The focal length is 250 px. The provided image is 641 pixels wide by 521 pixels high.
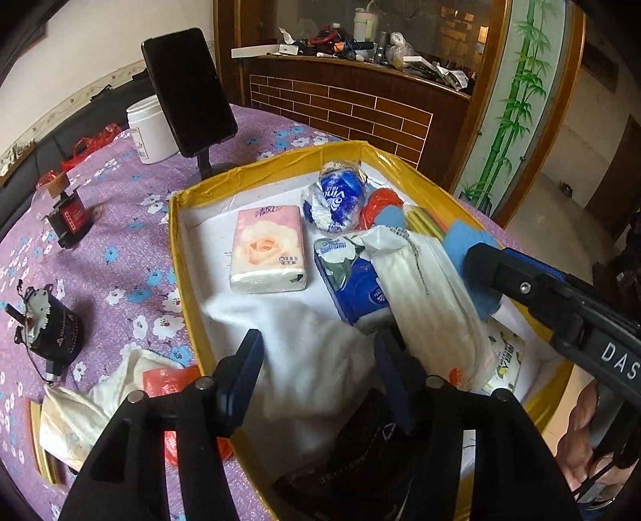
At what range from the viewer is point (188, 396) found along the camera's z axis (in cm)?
6.6

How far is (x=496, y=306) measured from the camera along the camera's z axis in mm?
122

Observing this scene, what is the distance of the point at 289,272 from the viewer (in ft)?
0.55

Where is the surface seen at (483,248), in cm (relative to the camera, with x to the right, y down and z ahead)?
(8.4, -1.1, 10.6)

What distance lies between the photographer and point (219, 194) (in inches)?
8.74

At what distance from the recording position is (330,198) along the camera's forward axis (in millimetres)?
213

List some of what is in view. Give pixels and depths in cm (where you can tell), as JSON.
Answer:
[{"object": "crumpled white bag", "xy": [100, 405]}, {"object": "blue-white bag", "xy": [336, 196], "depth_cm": 21.1}, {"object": "blue tissue pack", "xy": [353, 280], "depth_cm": 16.2}, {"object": "black motor", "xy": [52, 320]}, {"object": "yellow-rimmed tray", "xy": [176, 256], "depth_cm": 15.3}, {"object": "stand", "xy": [204, 162], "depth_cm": 26.8}]

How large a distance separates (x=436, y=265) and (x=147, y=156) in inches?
16.66

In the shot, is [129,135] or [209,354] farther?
[129,135]

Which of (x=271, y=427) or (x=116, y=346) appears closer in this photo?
(x=271, y=427)

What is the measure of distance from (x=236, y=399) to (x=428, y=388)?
0.219ft

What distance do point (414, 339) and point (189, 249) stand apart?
0.19m

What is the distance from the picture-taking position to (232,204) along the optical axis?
0.770ft

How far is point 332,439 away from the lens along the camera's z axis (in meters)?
0.12

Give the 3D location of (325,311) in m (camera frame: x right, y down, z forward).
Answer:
(0.004, 0.030, 0.176)

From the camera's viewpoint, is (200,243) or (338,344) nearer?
(338,344)

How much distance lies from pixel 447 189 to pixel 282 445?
0.94 m

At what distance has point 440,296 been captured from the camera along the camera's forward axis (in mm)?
115
